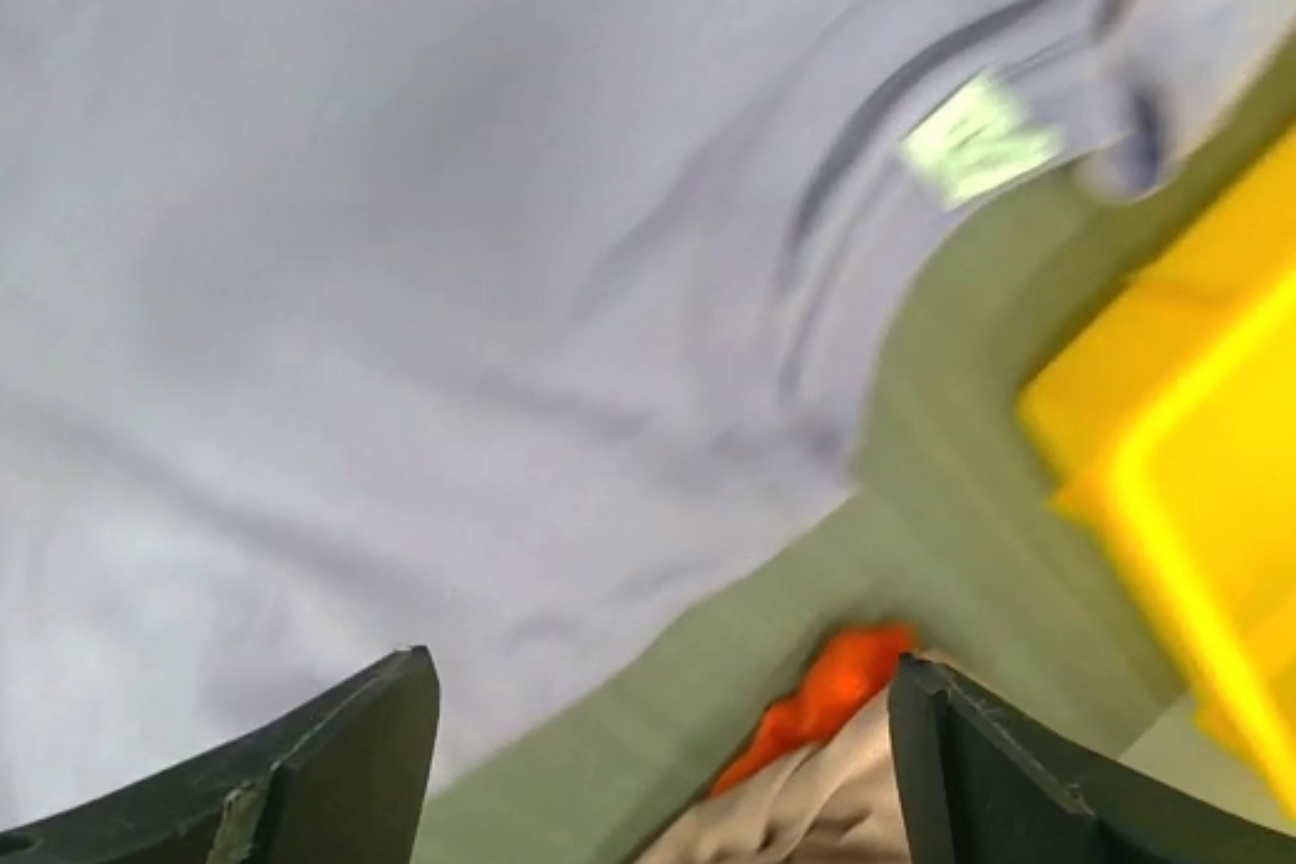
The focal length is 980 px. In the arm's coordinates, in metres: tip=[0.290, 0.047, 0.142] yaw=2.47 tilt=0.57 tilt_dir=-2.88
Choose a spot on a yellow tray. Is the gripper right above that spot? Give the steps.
Yellow tray: at (1257, 423)
Spot straight below the gripper: (500, 443)
Error right in the image: about 0.277 m
Error up in the image: about -0.020 m (as if seen from straight overhead; perspective puts the point's pixel above the landing spot)
Image right, in the arm's axes = (cos(yaw), sin(yaw)) = (cos(2.47), sin(2.47)) = (-0.783, 0.622)
Image up, in the arm's axes = (-sin(yaw), cos(yaw)) = (-0.622, -0.783)
Move = error right * image right + error up * image up = 0.277 * (-0.783, 0.622) + (-0.020) * (-0.622, -0.783) = (-0.204, 0.188) m
Target = tip + move = (0.290, 0.047) + (-0.204, 0.188) = (0.086, 0.235) m
Length of the move = sqrt((-0.204)^2 + 0.188^2) = 0.277 m
Lined up (within 0.02 m)? 0.277 >= 0.02, so no
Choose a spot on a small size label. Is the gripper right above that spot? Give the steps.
Small size label: at (974, 145)
Spot straight below the gripper: (500, 443)
Error right in the image: about 0.121 m
Error up in the image: about 0.074 m
Image right, in the arm's axes = (cos(yaw), sin(yaw)) = (cos(2.47), sin(2.47)) = (-0.783, 0.622)
Image up, in the arm's axes = (-sin(yaw), cos(yaw)) = (-0.622, -0.783)
Move = error right * image right + error up * image up = 0.121 * (-0.783, 0.622) + 0.074 * (-0.622, -0.783) = (-0.141, 0.017) m
Target = tip + move = (0.290, 0.047) + (-0.141, 0.017) = (0.149, 0.064) m
Length of the move = sqrt((-0.141)^2 + 0.017^2) = 0.142 m
Lined up (within 0.02 m)? 0.142 >= 0.02, so no
